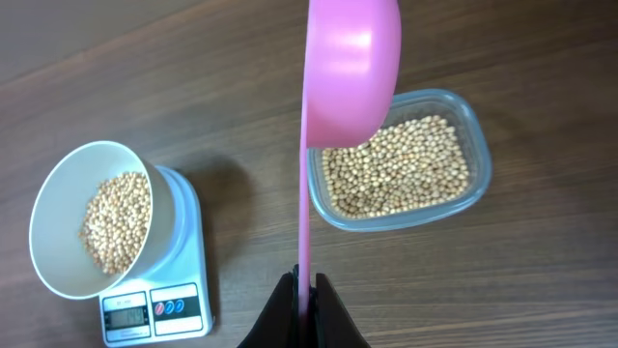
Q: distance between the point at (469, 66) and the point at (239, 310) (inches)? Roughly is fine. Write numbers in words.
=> fifteen inches
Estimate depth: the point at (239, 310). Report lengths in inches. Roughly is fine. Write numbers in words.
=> fifteen inches
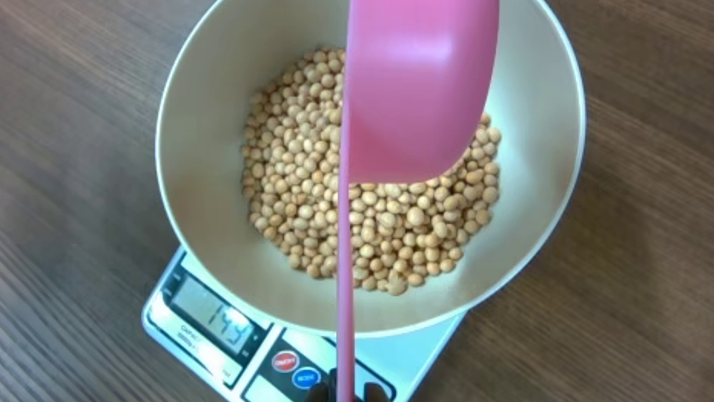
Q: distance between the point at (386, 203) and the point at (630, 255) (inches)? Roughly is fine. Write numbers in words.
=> five inches
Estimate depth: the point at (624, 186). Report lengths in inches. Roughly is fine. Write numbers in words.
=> eleven inches
